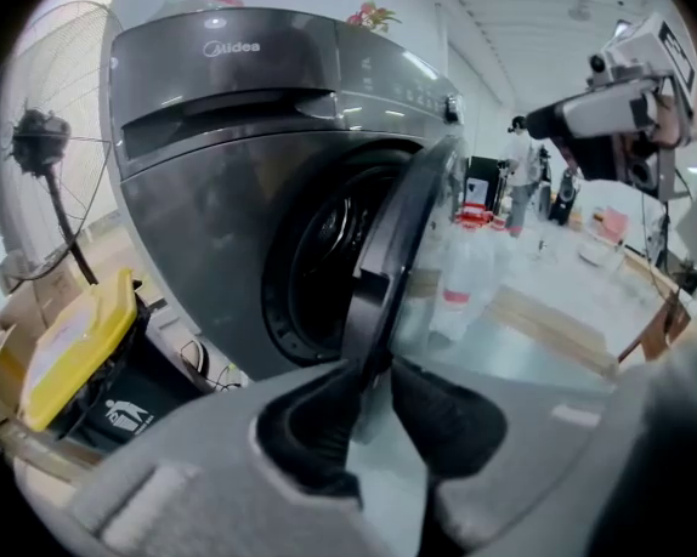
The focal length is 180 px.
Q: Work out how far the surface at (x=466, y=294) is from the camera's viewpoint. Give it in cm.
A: 58.0 centimeters
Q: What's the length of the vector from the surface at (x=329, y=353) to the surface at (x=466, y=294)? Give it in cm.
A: 52.3 centimeters
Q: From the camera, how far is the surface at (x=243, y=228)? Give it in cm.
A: 15.5 centimeters
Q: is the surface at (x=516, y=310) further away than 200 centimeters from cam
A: No
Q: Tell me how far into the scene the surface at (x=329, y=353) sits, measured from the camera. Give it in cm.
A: 35.9 centimeters
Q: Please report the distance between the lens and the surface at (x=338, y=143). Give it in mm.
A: 162 millimeters
